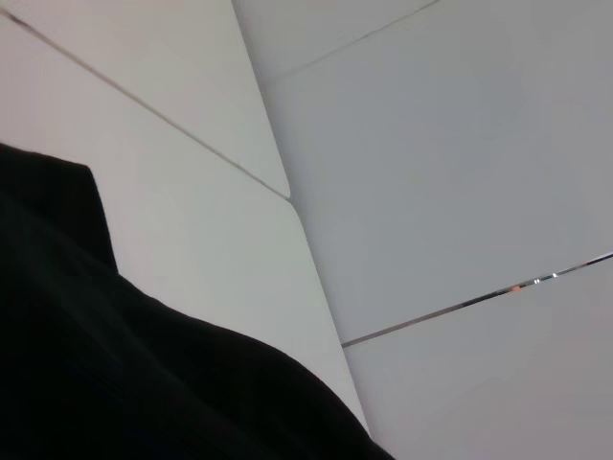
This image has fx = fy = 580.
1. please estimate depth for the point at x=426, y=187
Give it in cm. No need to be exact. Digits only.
67
